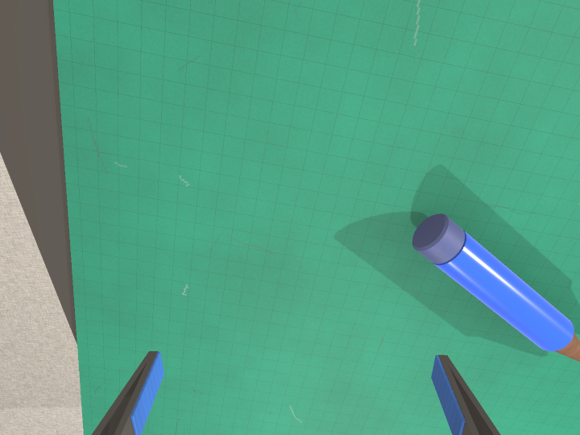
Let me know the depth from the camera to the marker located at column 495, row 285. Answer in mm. Approximately 170 mm.
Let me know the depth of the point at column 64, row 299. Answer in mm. Approximately 203 mm.
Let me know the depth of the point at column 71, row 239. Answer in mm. Approximately 185 mm.
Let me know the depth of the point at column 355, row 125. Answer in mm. Approximately 159 mm.
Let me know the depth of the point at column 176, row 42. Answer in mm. Approximately 147 mm.
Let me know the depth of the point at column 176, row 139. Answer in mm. Approximately 163 mm.
